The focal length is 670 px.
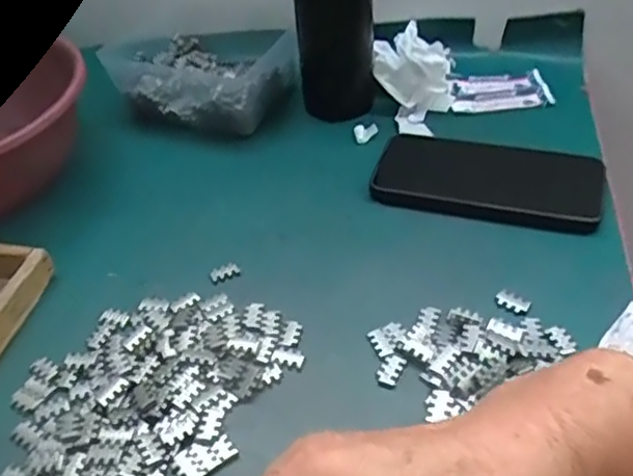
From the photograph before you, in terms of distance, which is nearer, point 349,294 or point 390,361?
point 390,361

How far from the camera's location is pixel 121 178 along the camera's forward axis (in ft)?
1.808

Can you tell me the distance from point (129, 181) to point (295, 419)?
271mm

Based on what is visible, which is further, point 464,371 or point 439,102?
point 439,102

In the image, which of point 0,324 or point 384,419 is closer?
point 384,419

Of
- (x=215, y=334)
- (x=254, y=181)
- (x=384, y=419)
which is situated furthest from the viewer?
(x=254, y=181)

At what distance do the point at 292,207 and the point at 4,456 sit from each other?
25.8cm

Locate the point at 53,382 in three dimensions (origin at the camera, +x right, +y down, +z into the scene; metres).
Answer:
(-0.160, 0.088, 0.404)

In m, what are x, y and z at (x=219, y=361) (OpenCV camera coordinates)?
(-0.059, 0.074, 0.402)

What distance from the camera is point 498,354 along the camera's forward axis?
1.248ft

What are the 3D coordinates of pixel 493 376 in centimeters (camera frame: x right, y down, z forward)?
(9.8, 7.7, 37.0)

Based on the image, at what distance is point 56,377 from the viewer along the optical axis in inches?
15.99

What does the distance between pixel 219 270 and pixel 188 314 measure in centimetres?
4.3

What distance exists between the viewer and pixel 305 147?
0.573m

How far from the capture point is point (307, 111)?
612mm

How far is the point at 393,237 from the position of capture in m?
0.480

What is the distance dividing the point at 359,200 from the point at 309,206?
0.039 meters

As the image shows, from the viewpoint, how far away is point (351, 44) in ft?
1.851

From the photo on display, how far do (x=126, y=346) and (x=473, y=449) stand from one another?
0.263 metres

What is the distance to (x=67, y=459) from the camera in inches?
14.22

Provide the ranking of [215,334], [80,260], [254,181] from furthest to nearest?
[254,181], [80,260], [215,334]

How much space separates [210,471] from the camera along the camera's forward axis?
353 millimetres

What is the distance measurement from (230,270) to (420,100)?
0.243m
